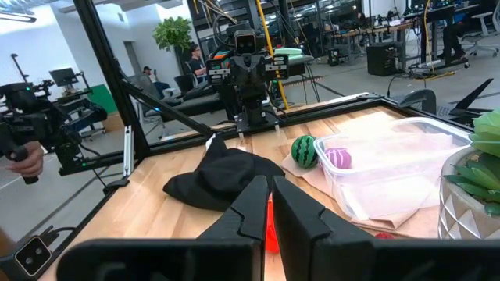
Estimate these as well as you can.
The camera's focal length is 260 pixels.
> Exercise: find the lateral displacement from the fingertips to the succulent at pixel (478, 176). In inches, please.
Right 5.2 inches
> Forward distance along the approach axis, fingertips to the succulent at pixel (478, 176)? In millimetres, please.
45 millimetres
